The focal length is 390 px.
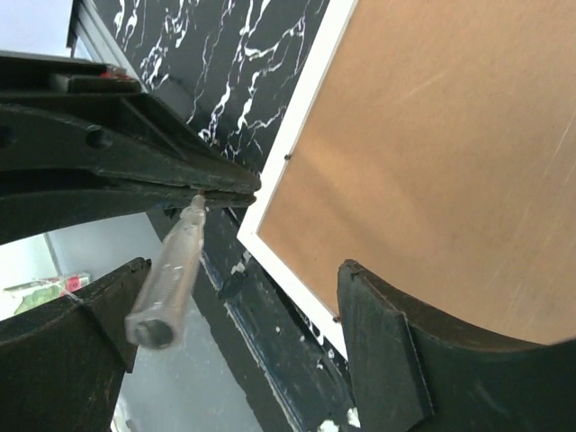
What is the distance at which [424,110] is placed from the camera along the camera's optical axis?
0.219m

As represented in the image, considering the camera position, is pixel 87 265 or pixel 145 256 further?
pixel 87 265

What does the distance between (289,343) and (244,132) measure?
19.4cm

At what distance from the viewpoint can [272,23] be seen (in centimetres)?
31.7

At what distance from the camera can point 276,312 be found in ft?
1.162

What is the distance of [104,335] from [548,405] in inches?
3.79

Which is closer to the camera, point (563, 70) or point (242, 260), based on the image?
point (563, 70)

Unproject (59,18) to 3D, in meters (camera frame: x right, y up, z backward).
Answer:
(-0.364, 0.316, -0.598)

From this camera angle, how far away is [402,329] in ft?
0.269

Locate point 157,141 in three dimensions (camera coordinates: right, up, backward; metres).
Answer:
(-0.062, 0.036, -0.183)

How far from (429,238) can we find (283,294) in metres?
0.160

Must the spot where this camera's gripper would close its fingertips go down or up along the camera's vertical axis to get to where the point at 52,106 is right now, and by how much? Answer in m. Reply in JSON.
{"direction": "up", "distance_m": 0.062}

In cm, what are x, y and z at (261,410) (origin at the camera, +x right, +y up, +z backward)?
(-2.6, -19.2, -38.0)

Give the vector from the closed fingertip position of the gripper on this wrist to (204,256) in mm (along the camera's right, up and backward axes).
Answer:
(-74, -25, -274)

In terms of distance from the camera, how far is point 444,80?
210 mm

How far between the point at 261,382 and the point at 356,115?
26.6 centimetres

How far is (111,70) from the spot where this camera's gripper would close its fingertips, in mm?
122

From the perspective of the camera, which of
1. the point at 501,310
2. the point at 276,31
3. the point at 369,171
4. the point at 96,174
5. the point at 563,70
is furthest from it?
the point at 276,31

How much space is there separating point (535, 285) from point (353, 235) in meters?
0.103

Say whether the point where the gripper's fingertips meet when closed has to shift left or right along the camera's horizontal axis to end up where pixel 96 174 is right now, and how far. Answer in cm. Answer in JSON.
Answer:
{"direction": "left", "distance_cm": 6.0}

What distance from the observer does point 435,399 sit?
0.222 feet

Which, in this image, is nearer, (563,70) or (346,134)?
(563,70)

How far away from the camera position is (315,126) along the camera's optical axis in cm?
27.2

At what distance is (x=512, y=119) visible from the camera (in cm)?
19.0

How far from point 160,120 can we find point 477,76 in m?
0.162

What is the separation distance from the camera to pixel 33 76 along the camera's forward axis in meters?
0.155

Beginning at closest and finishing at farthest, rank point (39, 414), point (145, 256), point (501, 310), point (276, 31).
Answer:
point (39, 414), point (501, 310), point (276, 31), point (145, 256)
